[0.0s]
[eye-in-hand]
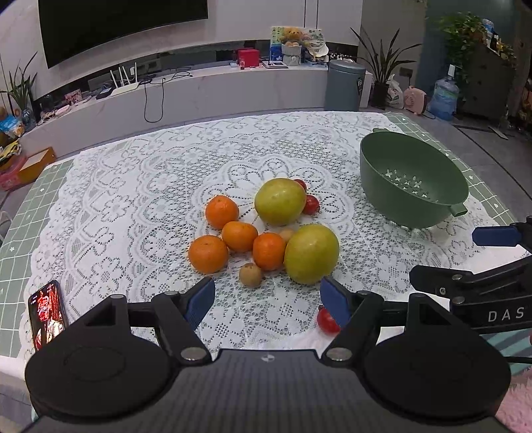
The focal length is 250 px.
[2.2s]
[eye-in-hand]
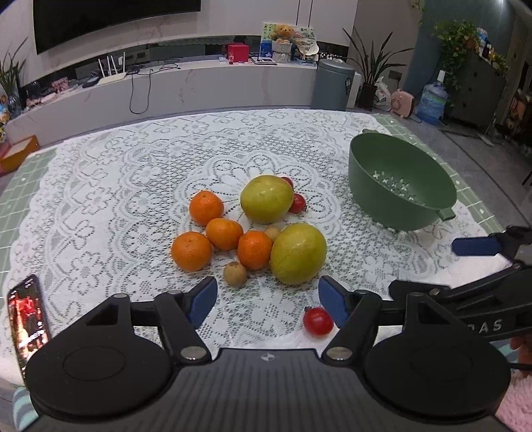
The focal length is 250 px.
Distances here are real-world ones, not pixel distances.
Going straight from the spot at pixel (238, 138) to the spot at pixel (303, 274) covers 34.8 cm.
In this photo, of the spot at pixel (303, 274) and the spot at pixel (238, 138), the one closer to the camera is the spot at pixel (303, 274).
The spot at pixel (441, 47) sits 160.0 cm from the camera.
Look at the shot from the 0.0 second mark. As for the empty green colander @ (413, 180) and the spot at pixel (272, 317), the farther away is the empty green colander @ (413, 180).
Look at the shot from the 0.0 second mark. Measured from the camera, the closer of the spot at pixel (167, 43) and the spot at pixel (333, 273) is the spot at pixel (333, 273).
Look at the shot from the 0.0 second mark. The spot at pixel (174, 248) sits 32.4 cm from the camera.
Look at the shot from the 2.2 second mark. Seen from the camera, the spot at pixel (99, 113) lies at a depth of 125.0 cm.
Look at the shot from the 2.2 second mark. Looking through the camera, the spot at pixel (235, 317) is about 25.0 cm away.
